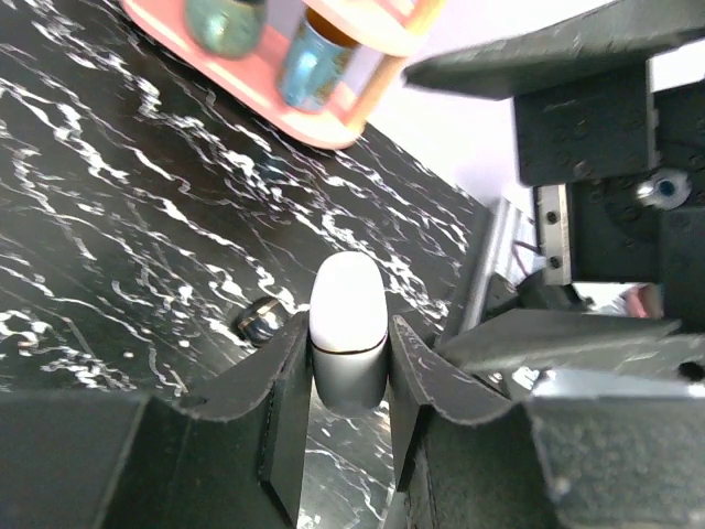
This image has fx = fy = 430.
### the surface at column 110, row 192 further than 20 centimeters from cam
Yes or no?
Yes.

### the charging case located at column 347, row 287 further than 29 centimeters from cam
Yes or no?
No.

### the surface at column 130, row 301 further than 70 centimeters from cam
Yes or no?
No.

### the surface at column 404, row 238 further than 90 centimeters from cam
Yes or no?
No.

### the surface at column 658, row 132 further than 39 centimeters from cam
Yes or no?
No.

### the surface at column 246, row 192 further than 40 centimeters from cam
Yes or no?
Yes.

